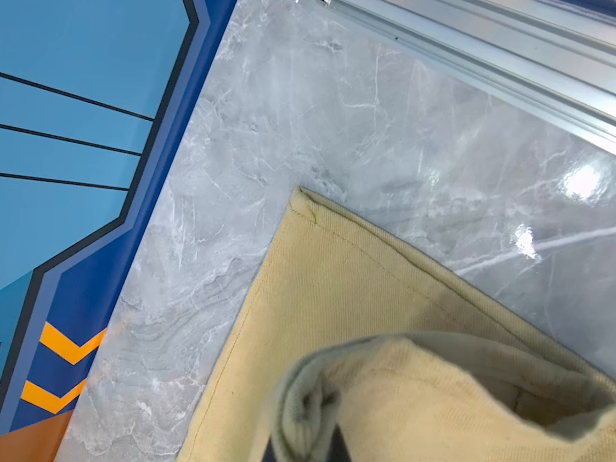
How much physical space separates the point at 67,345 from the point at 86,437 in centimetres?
10.8

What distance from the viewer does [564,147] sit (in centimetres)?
18.8

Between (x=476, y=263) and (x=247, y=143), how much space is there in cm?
19.7

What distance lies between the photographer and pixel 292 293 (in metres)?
0.276

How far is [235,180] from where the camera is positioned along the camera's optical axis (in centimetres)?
31.5

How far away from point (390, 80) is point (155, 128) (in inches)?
9.31

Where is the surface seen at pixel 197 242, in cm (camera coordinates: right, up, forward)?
(-10.2, -1.0, 34.1)

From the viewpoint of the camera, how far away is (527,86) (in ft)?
0.708

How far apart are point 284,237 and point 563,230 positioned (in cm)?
17.3

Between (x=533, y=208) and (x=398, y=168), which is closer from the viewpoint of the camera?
(x=533, y=208)

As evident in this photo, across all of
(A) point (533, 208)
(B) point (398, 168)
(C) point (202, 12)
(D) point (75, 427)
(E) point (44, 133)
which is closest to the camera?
(A) point (533, 208)

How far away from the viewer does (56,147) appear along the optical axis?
30.9 centimetres

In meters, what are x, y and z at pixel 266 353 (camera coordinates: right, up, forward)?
(-0.033, -0.089, 0.289)

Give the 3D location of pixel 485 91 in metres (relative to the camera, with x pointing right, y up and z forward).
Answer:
(0.101, 0.074, 0.209)

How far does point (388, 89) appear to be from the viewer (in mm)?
241

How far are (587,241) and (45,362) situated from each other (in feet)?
1.700

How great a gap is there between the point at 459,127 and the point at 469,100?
15 millimetres

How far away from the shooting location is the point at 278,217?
29.0 cm

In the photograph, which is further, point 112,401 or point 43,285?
point 112,401

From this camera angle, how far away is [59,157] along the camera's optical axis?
31.4 centimetres

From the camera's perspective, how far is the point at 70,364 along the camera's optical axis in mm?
450

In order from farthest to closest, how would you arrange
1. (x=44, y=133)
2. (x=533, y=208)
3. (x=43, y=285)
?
(x=43, y=285)
(x=44, y=133)
(x=533, y=208)

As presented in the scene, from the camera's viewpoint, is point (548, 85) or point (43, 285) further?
point (43, 285)
